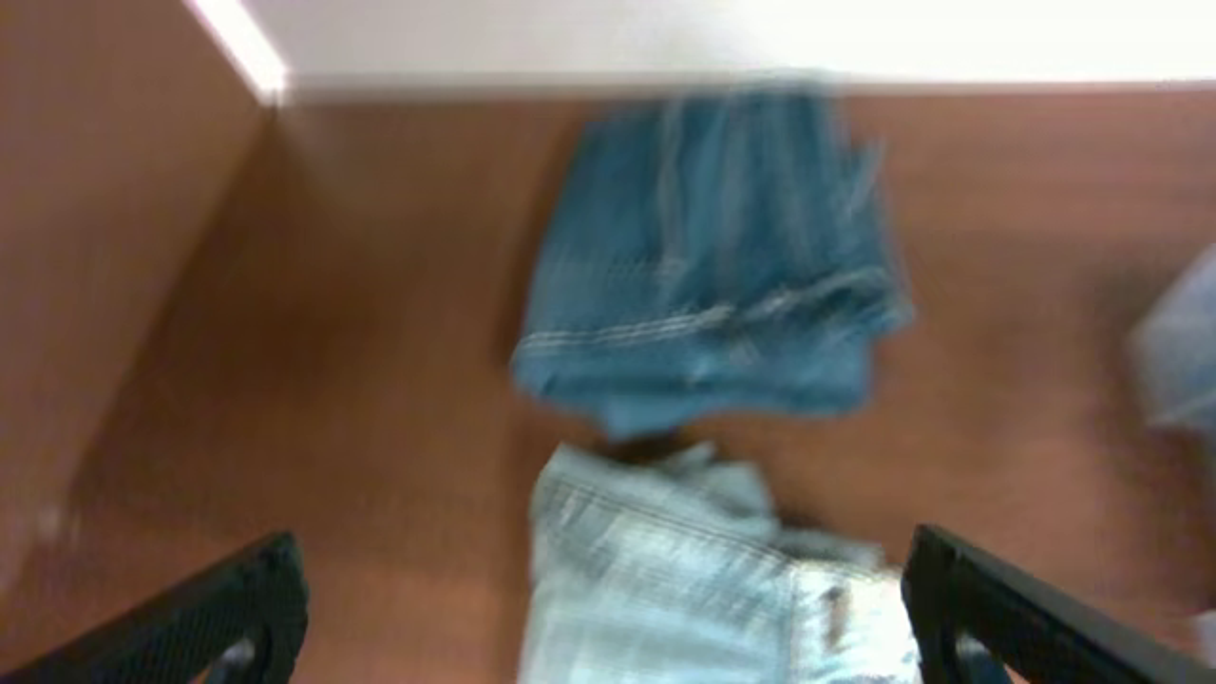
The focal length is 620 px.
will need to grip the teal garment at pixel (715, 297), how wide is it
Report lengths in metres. Maybe 0.226 m.
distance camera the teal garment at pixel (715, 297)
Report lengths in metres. Estimated at 0.370 m.
